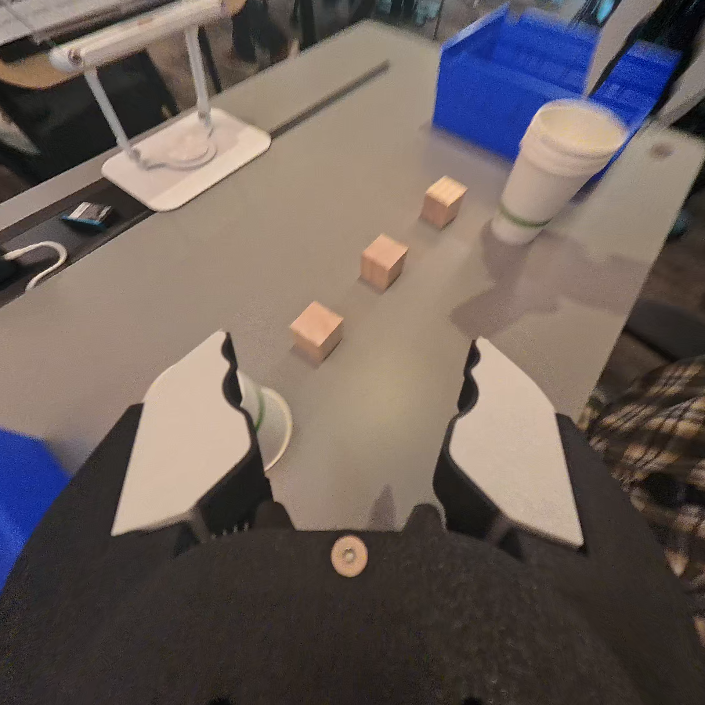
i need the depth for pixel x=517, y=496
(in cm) 6.3 cm
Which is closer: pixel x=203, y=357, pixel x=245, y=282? pixel x=203, y=357
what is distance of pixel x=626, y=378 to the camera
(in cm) 112.3 cm
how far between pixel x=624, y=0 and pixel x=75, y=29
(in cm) 47.9 cm
